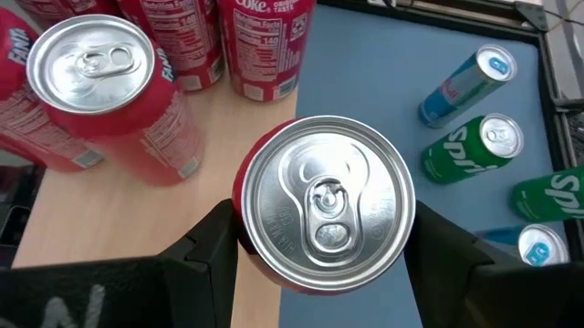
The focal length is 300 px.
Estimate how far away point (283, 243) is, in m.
0.088
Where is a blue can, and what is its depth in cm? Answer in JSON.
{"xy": [487, 69], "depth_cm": 34.7}
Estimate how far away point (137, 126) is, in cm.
14.3
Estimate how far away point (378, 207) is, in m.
0.093
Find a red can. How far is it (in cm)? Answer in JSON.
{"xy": [179, 23], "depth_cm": 18.5}
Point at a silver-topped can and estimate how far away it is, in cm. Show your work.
Position in the image: (325, 197)
Edges: (309, 118), (340, 292)
Apparent size = √((340 − 309)² + (292 − 118)²) = 177 px
True size ≈ 5.4 cm
Depth = focal length × true size / apparent size = 300 × 5.4 / 177 = 9.2 cm
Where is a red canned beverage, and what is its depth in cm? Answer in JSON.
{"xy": [100, 73], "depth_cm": 13.4}
